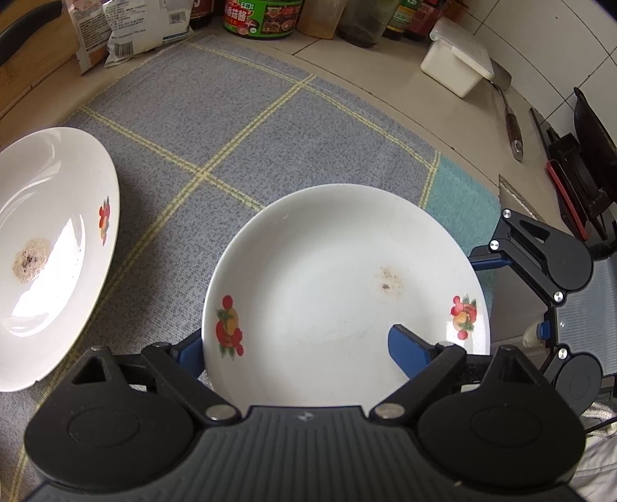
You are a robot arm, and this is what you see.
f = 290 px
Seen from the camera, of point (158, 47) and the white fruit-patterned plate at (339, 278) the further one is point (158, 47).
The straight-line distance between the white box at (454, 65) and the spatula at (509, 111) is 0.167 meters.
The depth of the white box at (454, 65) exceeds that of point (179, 194) by 0.130 meters.
From the lens, point (205, 407) is about 0.062 meters away.
From the lens, point (144, 150) is about 0.179 meters away.
